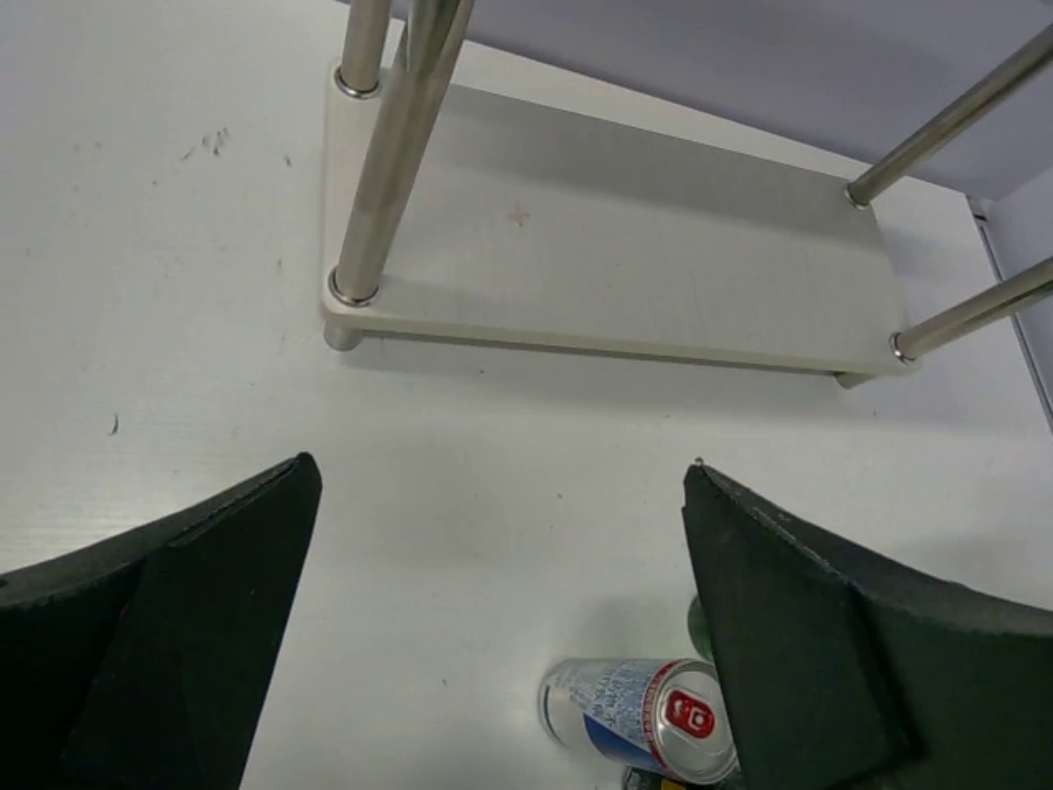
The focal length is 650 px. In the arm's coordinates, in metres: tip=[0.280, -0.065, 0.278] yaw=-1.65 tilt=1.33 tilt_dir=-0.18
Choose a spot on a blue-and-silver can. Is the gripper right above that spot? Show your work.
Blue-and-silver can: pixel (649, 715)
Going straight down, the gripper lands at: (343, 603)
Error right in the image ≈ 0.126 m
Error up in the image ≈ -0.054 m
Image right, in the arm's axes = (cos(yaw), sin(yaw)) = (cos(-1.65), sin(-1.65)) = (-0.079, -0.997)
Image up, in the arm's axes = (-sin(yaw), cos(yaw)) = (0.997, -0.079)
Move = error right × image right + error up × image up = 0.126 × (-0.079, -0.997) + (-0.054) × (0.997, -0.079) = (-0.064, -0.121) m
New position = tip + move = (0.280, -0.065) + (-0.064, -0.121) = (0.216, -0.186) m
Distance to move = √((-0.064)² + (-0.121)²) = 0.137 m
Lined up (within 0.02 m)? 0.137 ≥ 0.02, so no
